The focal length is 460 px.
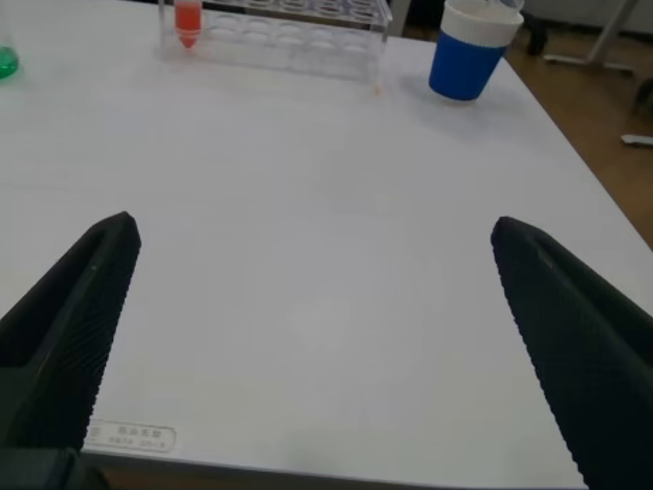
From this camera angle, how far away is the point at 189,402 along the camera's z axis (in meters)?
0.23

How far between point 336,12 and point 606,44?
2.97 metres

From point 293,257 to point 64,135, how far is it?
0.23 m

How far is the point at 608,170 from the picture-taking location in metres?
2.02

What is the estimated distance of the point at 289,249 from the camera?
317mm

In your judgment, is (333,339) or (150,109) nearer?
(333,339)

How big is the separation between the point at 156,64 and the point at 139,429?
0.40 meters

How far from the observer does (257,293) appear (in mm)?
284

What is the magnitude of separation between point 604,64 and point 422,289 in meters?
3.29

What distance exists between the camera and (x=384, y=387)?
0.25 meters

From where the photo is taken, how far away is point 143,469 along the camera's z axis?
0.21 meters

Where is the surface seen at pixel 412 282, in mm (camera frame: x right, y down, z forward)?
(57, 25, 316)

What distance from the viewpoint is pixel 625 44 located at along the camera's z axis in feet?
11.16

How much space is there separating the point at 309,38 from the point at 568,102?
2.33 metres

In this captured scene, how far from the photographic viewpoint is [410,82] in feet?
1.79

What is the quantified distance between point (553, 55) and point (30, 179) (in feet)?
10.63

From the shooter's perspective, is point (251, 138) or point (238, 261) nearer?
point (238, 261)

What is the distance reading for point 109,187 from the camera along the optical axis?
0.33 m

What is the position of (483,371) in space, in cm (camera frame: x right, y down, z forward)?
(9.0, 7.3, 27.5)

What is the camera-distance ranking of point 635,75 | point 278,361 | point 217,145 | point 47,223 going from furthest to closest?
point 635,75, point 217,145, point 47,223, point 278,361

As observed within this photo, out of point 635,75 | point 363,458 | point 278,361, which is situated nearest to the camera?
point 363,458

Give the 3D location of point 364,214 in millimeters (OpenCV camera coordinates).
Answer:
(28, -23, 358)

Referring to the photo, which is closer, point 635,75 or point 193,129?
point 193,129
